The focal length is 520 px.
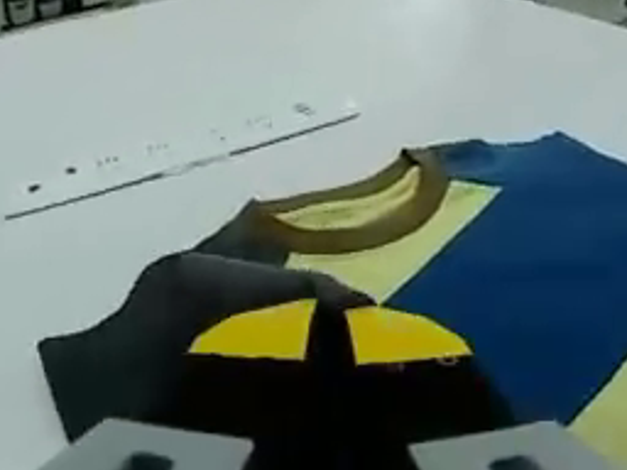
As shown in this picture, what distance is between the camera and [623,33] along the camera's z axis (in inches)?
21.89

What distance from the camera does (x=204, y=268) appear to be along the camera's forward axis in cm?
25.4

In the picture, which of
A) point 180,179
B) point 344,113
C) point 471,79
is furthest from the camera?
point 471,79

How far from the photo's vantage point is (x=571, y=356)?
0.204 m

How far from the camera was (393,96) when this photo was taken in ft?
1.458

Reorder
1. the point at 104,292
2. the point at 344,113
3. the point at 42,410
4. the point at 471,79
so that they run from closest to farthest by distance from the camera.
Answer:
the point at 42,410
the point at 104,292
the point at 344,113
the point at 471,79

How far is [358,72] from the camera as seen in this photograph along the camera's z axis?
0.494 metres

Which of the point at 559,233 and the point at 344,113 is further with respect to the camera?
the point at 344,113

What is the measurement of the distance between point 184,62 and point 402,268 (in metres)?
0.399

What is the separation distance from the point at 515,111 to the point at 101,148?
1.136 feet

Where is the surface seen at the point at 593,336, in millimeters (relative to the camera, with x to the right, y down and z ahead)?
(124, 54, 210)

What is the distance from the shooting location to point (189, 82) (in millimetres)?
500

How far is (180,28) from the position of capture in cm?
66.5

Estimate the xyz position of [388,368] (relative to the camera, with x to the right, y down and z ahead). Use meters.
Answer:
(0.013, 0.024, 0.089)

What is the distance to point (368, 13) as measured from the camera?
2.201ft

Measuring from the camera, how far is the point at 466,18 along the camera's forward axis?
2.063 feet

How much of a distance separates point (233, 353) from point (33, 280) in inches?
8.95

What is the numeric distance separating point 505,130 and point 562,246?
0.149 m

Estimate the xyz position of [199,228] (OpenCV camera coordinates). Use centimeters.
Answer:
(-6.9, -0.2, 31.0)

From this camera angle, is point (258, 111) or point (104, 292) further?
point (258, 111)

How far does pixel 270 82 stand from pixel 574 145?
0.954ft

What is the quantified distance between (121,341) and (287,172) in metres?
0.174

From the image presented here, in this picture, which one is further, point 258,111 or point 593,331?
point 258,111
